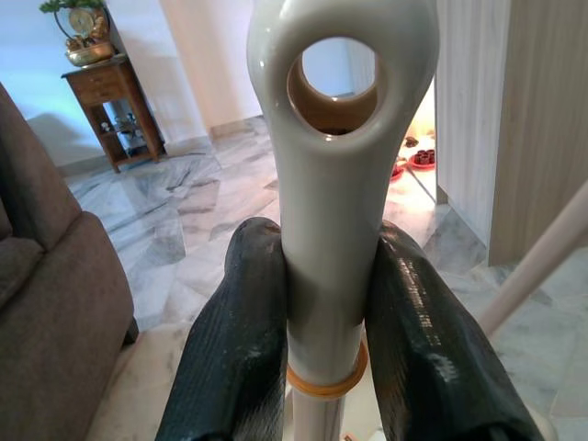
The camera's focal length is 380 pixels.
Query: Say which is more distant from the camera: the spot at pixel [458, 209] or the spot at pixel [483, 61]. Tell me briefly.
Result: Probably the spot at pixel [458, 209].
Query: How far does the spot at pixel [352, 274] lie from the point of view of this shot? Tell me briefly.
Result: 7.7 cm.
Query: How much distance separates the camera from the cream looped broom handle seen at [332, 183]? Tell me briefly.
Result: Close to 6.5 cm.
